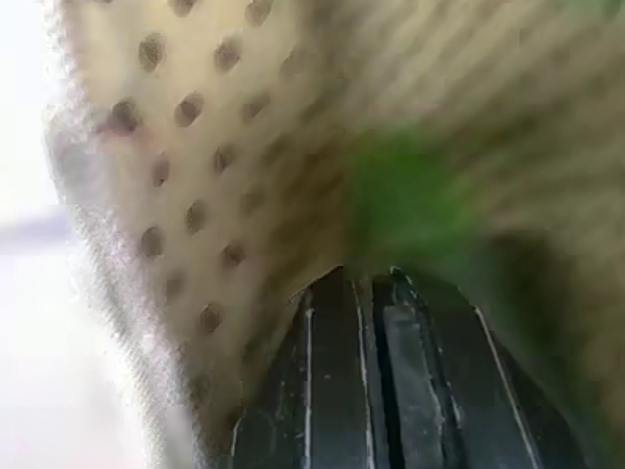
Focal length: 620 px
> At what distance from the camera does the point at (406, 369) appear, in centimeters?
Maybe 6.8 centimeters.
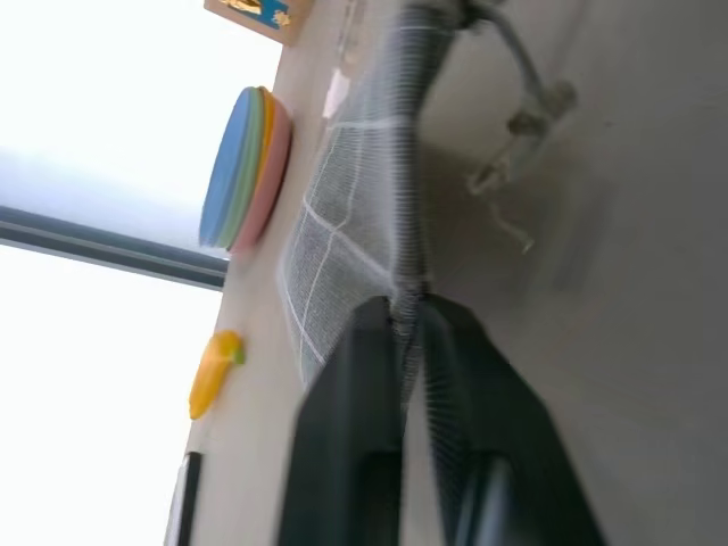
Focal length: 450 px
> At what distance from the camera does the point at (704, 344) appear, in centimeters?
Maybe 8.8 centimeters.
